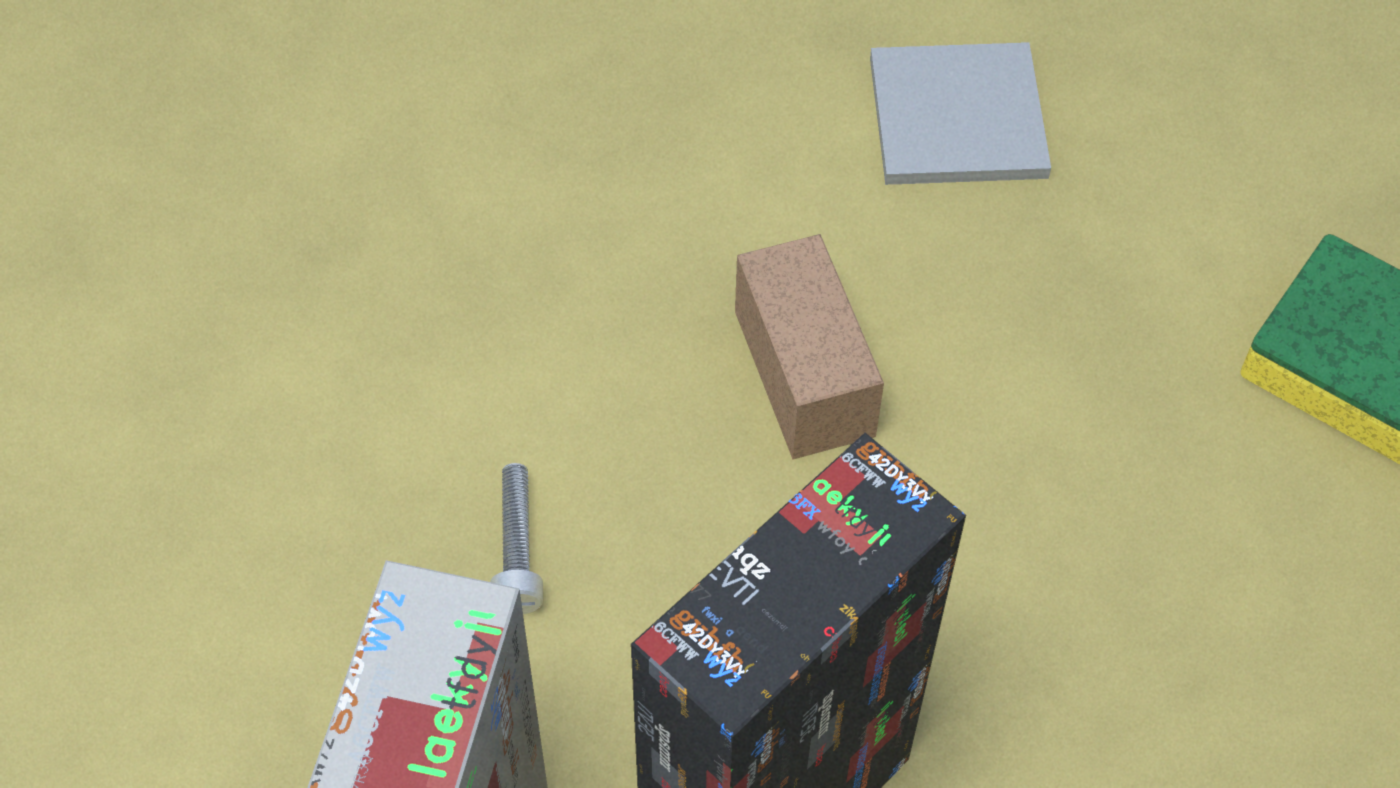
the box @ <807, 346>/point <830, 782> farther from lens:
box @ <807, 346>
the tile @ <959, 113> ↔ the bolt @ <518, 539> distance (millimeters):
270
camera range to the tile @ <959, 113> (millimeters):
895
larger camera distance point <928, 50> or the bolt @ <518, 539>:
point <928, 50>
3D distance between the box @ <807, 346> and point <1148, 25> (millimeters):
252
